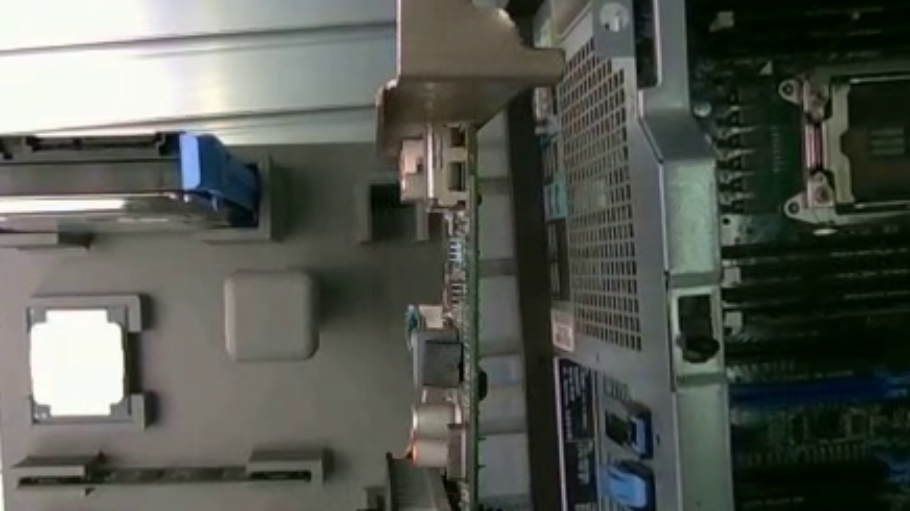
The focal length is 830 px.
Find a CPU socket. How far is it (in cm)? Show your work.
Location: (890, 124)
Endpoints: (881, 63), (890, 220)
Span in the image = √((890 - 881)² + (220 - 63)²) = 157 px
Real span ≈ 7.4 cm
Distance from the camera = focal length × real span / span in the image = 830 × 7.4 / 157 = 39.1 cm
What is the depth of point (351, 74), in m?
0.401
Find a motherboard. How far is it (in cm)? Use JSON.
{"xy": [875, 80], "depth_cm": 38.3}
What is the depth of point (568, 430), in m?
0.396
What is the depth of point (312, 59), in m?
0.401
